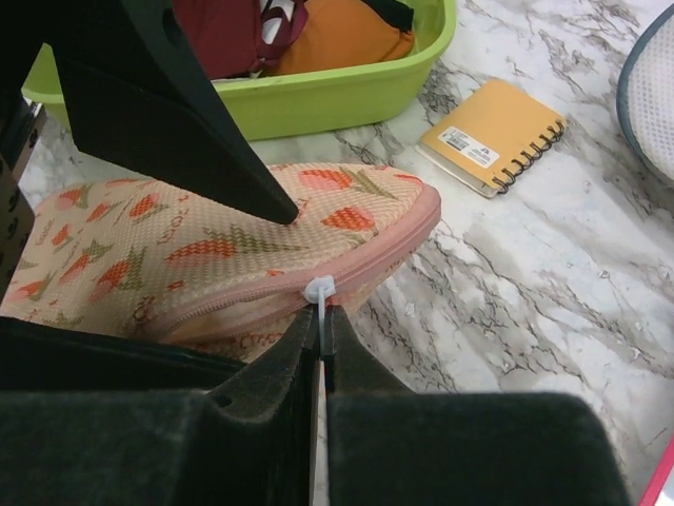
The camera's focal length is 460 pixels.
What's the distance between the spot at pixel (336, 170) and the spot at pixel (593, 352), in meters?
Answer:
0.219 m
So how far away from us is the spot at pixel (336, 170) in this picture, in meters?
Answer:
0.211 m
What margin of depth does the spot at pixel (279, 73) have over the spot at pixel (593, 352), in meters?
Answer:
0.082 m
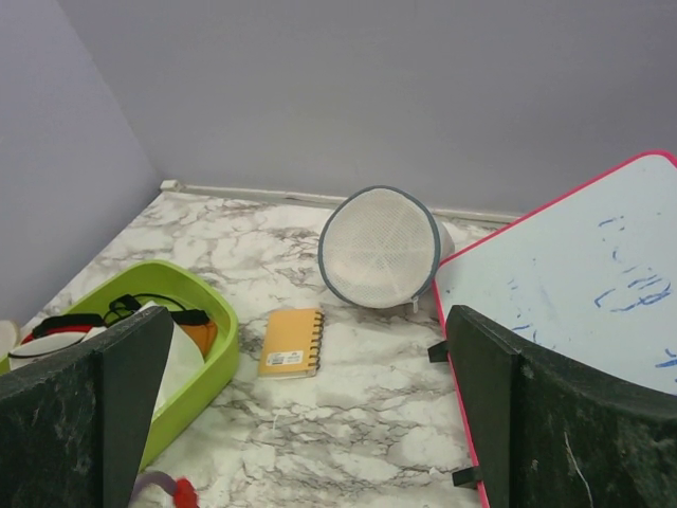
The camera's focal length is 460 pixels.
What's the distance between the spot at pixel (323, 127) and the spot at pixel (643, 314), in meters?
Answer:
0.542 m
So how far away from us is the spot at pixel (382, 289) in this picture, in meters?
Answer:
0.593 m
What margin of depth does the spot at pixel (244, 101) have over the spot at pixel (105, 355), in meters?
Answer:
0.699 m
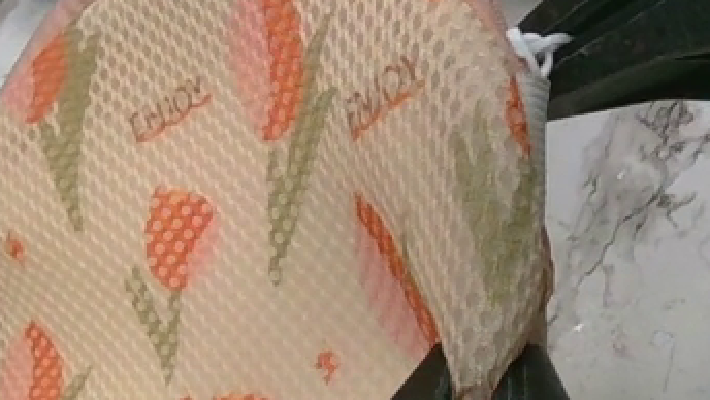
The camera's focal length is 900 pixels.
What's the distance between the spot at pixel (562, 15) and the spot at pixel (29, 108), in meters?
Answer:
0.120 m
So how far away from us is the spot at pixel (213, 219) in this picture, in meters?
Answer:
0.183 m
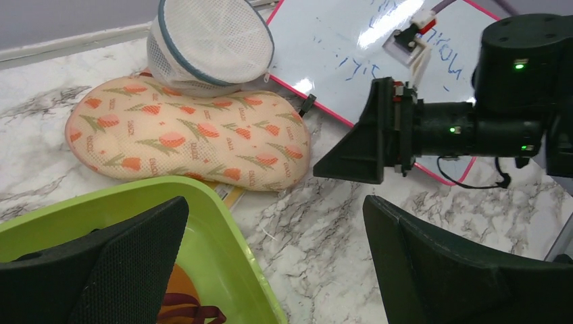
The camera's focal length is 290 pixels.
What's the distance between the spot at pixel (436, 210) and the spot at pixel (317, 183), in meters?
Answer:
0.211 m
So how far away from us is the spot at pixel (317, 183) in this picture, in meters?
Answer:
0.452 m
